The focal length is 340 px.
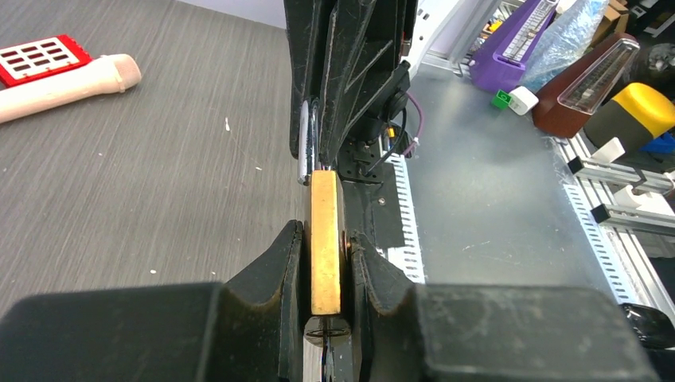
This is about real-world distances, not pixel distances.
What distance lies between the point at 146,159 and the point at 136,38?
24.9cm

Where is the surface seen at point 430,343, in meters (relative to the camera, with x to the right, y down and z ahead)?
(0.009, 0.015, 0.034)

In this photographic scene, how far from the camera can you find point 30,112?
0.42m

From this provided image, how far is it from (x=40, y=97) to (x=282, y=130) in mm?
301

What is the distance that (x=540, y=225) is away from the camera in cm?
58.4

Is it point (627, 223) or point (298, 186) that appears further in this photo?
point (627, 223)

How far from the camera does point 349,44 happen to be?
15.6 cm

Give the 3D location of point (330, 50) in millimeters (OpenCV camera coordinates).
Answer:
(-3, -65, 158)

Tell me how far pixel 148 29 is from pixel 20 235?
1.276 feet

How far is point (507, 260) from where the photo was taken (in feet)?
1.71

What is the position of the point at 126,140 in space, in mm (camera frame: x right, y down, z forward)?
(-276, -67, 446)

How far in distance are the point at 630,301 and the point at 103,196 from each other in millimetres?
781

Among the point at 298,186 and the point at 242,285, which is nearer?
the point at 242,285

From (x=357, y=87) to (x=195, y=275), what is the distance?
29.6 cm

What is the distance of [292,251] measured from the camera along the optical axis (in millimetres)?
104

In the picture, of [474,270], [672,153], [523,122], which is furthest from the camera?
[672,153]

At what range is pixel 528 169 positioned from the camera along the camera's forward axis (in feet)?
2.16

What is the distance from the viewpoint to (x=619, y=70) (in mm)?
646

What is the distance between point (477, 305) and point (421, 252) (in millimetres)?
464

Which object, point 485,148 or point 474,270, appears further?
point 485,148

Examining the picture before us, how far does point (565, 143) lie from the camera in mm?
750

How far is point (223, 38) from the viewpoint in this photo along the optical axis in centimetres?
61.4

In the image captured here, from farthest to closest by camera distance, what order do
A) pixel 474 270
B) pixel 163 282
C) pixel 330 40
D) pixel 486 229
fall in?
pixel 486 229, pixel 474 270, pixel 163 282, pixel 330 40
